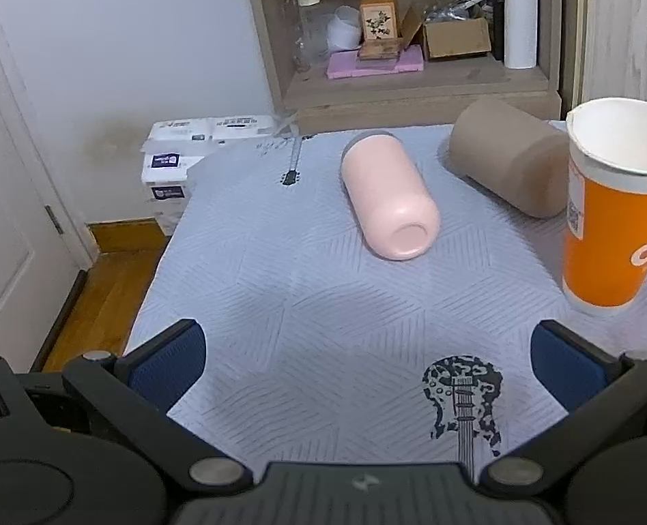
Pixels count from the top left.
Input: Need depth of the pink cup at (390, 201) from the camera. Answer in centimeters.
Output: 37.2cm.
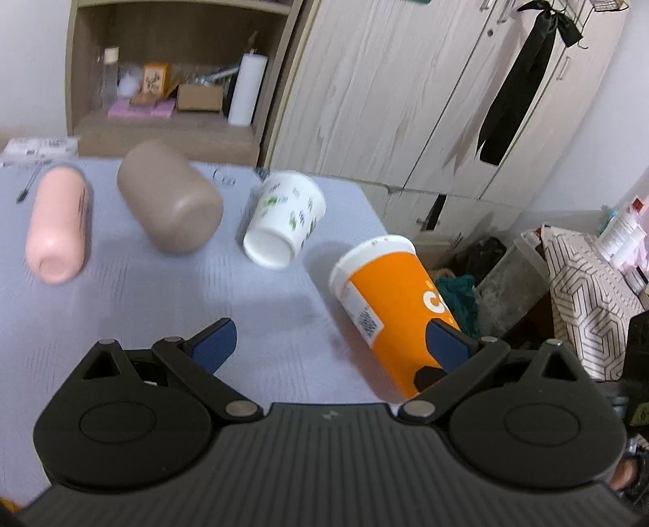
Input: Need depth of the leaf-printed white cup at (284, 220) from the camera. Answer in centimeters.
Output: 27.1cm.
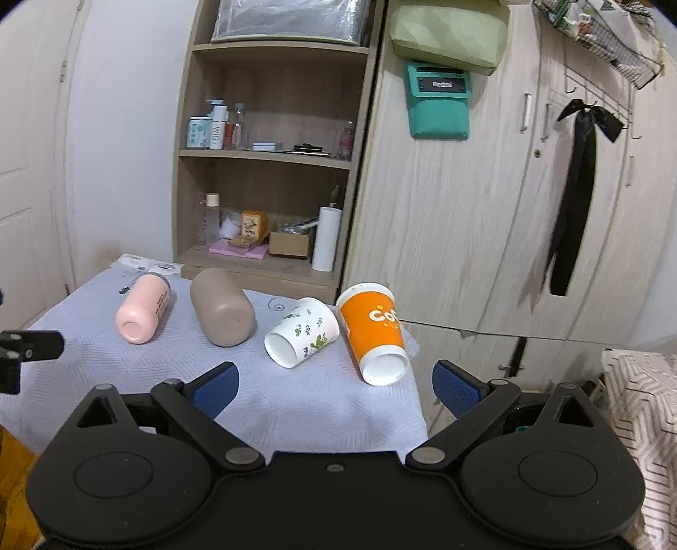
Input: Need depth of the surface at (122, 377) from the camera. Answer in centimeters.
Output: 31.0cm.
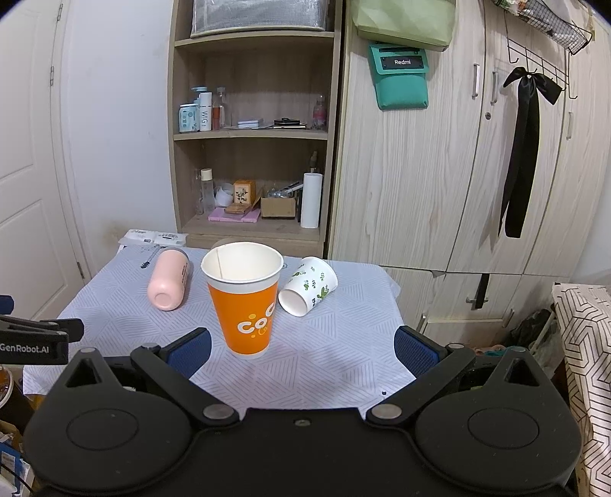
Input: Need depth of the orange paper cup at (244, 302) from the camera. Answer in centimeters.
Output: 29.8cm.
